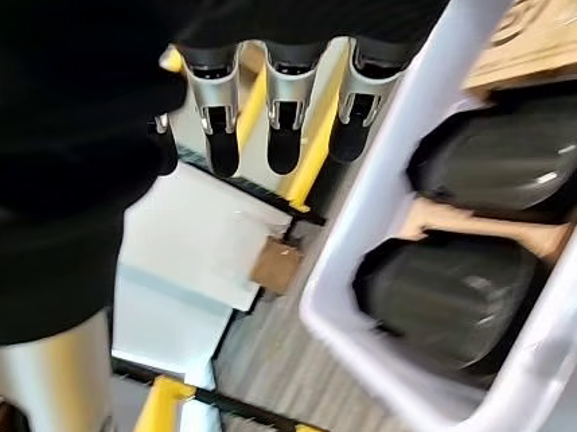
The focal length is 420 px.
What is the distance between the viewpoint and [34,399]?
6.8 centimetres

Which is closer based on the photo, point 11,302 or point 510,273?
point 11,302

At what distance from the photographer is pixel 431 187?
1.530 ft

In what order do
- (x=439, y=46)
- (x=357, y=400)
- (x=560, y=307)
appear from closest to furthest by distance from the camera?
(x=560, y=307) → (x=439, y=46) → (x=357, y=400)

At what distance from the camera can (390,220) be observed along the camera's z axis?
523 millimetres

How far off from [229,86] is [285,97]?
0.02 metres

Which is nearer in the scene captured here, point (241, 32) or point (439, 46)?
point (241, 32)

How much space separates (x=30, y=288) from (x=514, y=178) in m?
0.39

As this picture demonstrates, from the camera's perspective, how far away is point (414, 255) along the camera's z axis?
1.525 feet

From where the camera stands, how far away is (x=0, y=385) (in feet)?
0.21

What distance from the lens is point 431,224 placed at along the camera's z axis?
1.515 ft

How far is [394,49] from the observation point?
11.0 cm

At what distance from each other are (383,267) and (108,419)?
437 mm

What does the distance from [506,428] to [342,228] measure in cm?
30.9

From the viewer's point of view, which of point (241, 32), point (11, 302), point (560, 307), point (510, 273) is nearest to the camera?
point (11, 302)

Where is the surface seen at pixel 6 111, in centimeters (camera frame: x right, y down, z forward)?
(-3.1, -1.2, 4.6)

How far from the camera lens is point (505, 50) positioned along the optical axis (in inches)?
17.33

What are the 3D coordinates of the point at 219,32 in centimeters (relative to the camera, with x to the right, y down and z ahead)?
(-1.3, -3.4, 8.1)

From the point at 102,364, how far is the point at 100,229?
0.03 m

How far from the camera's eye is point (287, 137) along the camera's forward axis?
0.582 ft

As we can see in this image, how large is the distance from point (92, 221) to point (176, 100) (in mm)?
22

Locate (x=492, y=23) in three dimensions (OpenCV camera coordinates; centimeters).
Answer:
(21.4, -20.2, 48.2)

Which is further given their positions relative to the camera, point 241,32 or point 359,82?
point 359,82
